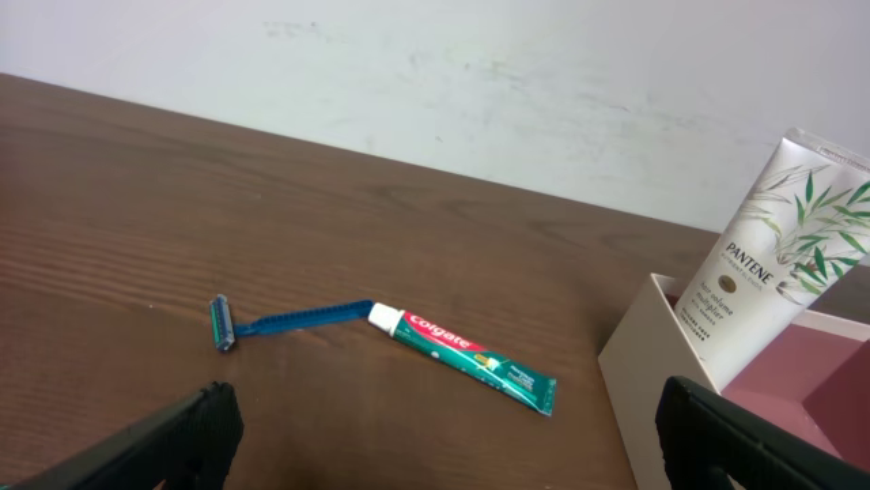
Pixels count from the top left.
**Question:** Sideways adjustment for the tube near (793, 244)? Measure in millimeters. Leave out the unit. Positive means right.
**Answer:** +189

**Question:** Give the depth of the tube near (793, 244) relative to the camera. Measure in millimeters. Leave out the unit.
**Answer:** 233

